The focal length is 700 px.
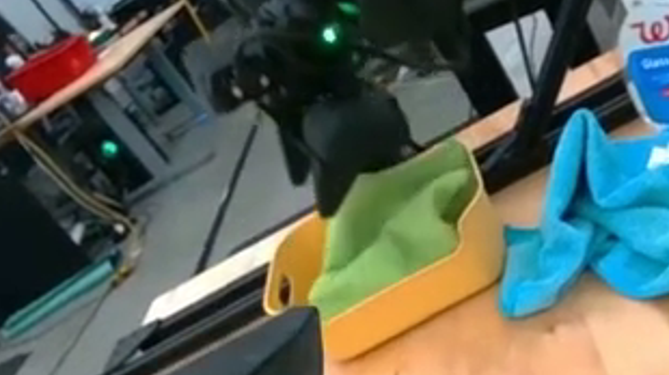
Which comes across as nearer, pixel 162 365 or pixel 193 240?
pixel 162 365

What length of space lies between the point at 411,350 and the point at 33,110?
14.288 ft

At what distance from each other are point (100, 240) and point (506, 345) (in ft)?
14.789

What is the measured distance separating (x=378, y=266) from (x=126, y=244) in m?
4.169

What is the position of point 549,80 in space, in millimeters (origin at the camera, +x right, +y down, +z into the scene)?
(208, -104, 658)

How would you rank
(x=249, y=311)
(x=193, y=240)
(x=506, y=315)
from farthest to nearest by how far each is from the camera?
1. (x=193, y=240)
2. (x=249, y=311)
3. (x=506, y=315)

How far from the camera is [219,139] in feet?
17.810

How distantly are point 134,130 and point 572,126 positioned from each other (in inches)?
195.15

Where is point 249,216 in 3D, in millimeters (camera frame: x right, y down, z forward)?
(-415, 156, 3748)

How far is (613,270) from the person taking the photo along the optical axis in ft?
1.572

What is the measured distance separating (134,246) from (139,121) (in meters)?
1.257

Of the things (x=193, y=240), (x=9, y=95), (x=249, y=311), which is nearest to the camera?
(x=249, y=311)

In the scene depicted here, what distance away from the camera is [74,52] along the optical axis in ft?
15.915

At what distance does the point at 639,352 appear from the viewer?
1.365ft

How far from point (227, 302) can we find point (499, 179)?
337mm

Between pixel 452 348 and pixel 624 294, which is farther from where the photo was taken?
pixel 452 348

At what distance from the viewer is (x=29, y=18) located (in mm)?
5529

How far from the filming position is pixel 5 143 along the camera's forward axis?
452.9cm

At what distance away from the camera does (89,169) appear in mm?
5099

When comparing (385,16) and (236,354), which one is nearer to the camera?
(236,354)

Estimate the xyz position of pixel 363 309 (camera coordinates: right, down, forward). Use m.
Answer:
(0.025, 0.099, 0.571)

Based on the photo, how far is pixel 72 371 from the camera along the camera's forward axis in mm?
3411

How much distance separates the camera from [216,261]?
350.9 centimetres
